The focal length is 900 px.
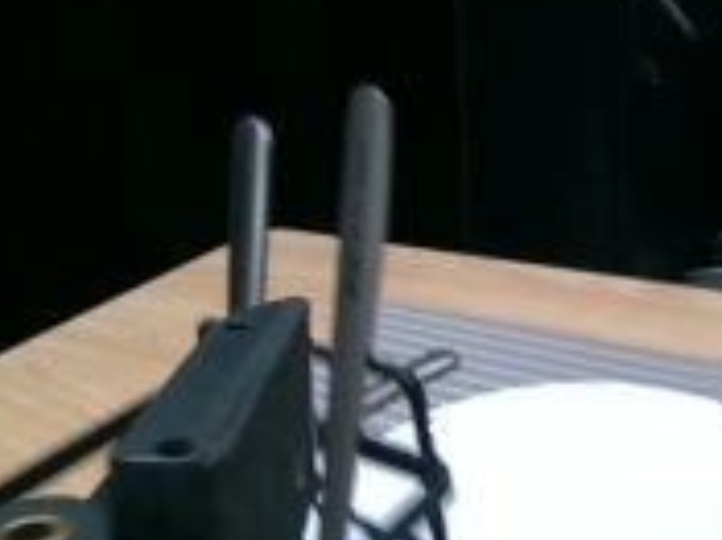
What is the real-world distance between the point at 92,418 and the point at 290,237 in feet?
0.85

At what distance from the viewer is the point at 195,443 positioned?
0.07 m

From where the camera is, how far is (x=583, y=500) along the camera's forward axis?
0.34 m

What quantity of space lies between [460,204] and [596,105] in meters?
0.29

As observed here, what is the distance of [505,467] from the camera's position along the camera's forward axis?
14.70 inches

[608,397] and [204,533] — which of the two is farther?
[608,397]

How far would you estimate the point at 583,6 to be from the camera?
1469 mm

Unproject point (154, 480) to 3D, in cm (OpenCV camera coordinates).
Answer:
(-1.5, 1.6, 6.9)

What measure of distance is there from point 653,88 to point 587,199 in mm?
231

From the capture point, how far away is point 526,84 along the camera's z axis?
1.55 m

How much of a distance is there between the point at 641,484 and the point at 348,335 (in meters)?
0.23

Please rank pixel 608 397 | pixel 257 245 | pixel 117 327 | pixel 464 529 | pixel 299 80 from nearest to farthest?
pixel 257 245 → pixel 464 529 → pixel 608 397 → pixel 117 327 → pixel 299 80

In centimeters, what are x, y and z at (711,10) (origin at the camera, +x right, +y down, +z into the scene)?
(69.9, -51.9, 173.4)

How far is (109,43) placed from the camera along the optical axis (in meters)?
1.40

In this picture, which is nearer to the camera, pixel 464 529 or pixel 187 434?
pixel 187 434

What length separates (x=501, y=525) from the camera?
0.34 metres

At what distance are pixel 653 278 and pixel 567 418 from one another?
1.42 metres

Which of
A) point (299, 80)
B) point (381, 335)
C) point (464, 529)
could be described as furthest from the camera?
point (299, 80)

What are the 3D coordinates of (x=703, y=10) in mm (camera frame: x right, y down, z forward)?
(667, -507, 1696)

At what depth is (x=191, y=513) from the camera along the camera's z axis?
7.0 centimetres

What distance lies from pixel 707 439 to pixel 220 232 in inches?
51.43

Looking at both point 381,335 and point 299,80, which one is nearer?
point 381,335

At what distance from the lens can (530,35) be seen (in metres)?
1.54
